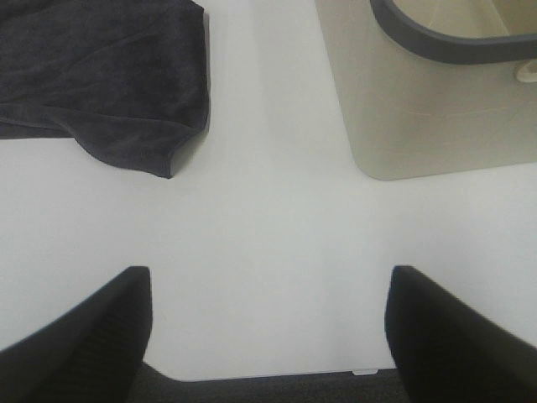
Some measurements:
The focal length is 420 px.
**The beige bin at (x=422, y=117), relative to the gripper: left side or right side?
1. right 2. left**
1

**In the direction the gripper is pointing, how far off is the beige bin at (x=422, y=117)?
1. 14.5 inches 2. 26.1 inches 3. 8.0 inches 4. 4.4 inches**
3

